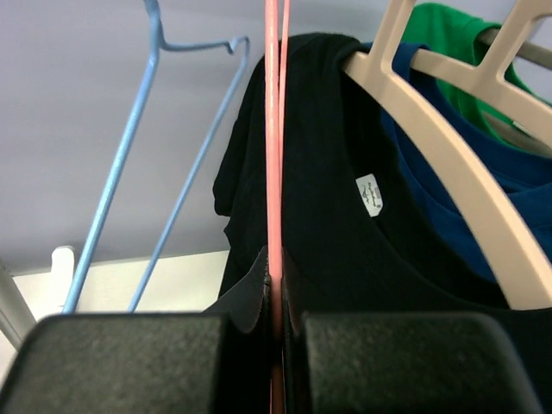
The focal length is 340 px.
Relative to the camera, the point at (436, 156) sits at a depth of 15 cm.
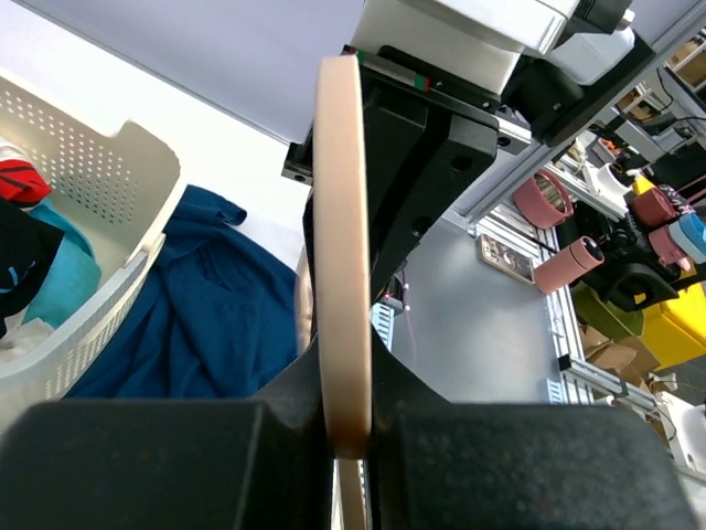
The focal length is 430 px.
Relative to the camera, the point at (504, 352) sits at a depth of 78 cm.
